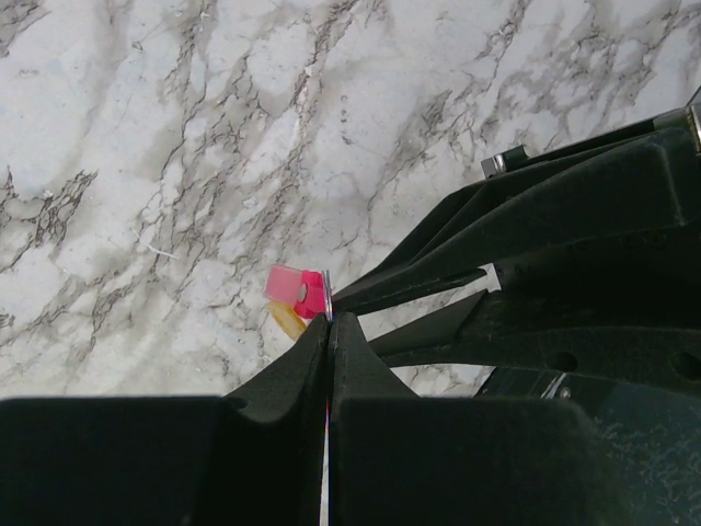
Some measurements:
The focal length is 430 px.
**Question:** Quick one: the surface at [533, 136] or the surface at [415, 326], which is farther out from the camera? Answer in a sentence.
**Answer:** Measured from the camera, the farther of the surface at [415, 326] and the surface at [533, 136] is the surface at [533, 136].

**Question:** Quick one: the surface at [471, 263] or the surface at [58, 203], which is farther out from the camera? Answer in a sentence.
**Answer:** Measured from the camera, the farther of the surface at [58, 203] and the surface at [471, 263] is the surface at [58, 203].

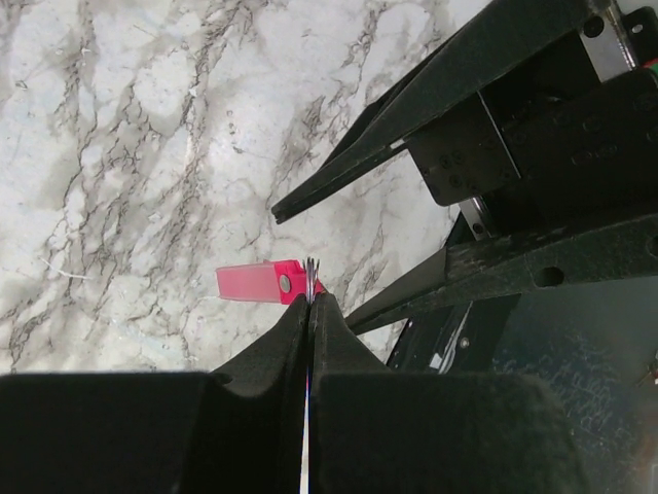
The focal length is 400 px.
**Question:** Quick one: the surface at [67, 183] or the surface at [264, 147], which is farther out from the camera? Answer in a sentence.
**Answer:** Measured from the camera, the farther of the surface at [264, 147] and the surface at [67, 183] is the surface at [264, 147].

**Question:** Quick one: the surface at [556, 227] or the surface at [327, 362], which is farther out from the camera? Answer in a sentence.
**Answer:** Measured from the camera, the farther of the surface at [327, 362] and the surface at [556, 227] is the surface at [556, 227].

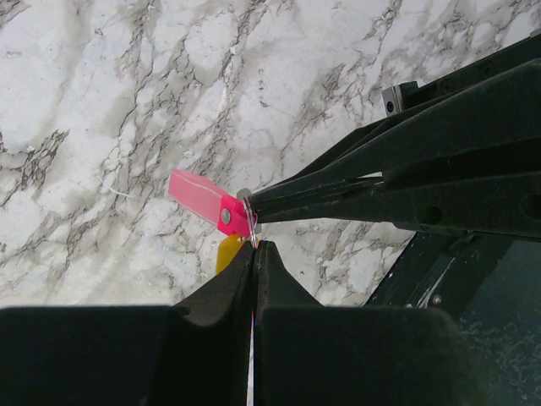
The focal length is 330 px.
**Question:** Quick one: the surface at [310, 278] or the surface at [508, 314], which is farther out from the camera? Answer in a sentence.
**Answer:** Measured from the camera, the farther of the surface at [508, 314] and the surface at [310, 278] is the surface at [508, 314].

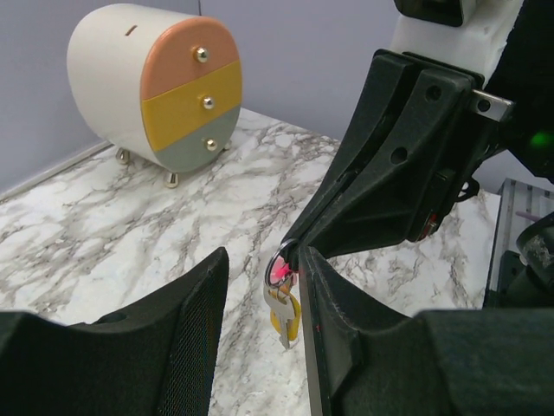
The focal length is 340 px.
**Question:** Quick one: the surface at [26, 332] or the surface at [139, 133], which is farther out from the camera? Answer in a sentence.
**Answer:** Measured from the camera, the farther of the surface at [139, 133] and the surface at [26, 332] is the surface at [139, 133].

